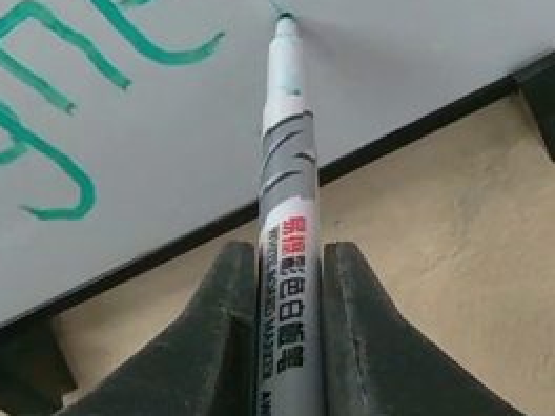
range to the spot at pixel 40,1: 18.3 centimeters
range to the spot at pixel 11,152: 20.8 centimeters
range to the spot at pixel 291,70: 18.0 centimeters
range to the spot at pixel 95,251: 23.4 centimeters
range to the spot at pixel 358,87: 21.3 centimeters
range to the spot at pixel 188,106: 20.8 centimeters
sensor-to-spot at pixel 135,154 distance: 21.5 centimeters
